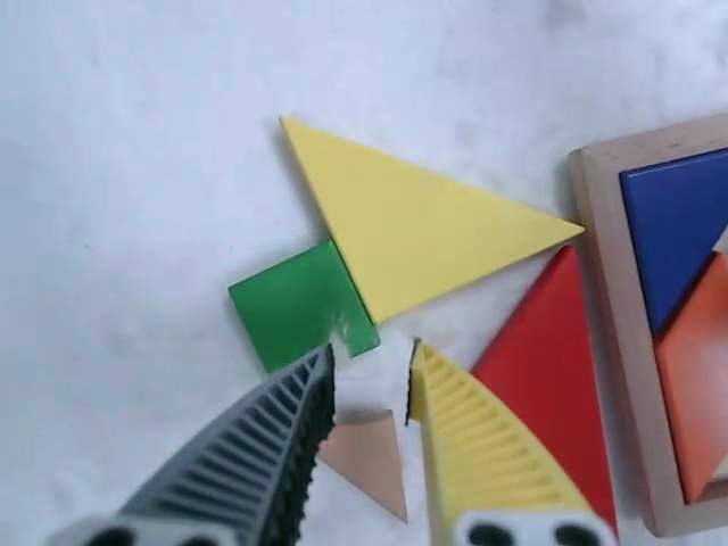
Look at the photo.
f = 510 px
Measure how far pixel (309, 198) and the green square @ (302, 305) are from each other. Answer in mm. 34
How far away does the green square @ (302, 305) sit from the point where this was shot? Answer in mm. 158
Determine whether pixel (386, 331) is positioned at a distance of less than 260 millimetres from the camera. yes
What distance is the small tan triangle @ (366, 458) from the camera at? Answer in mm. 165
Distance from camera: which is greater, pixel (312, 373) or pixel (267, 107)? pixel (267, 107)
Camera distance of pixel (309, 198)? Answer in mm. 163
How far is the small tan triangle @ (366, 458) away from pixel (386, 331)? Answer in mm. 42
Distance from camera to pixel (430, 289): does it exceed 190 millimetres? no
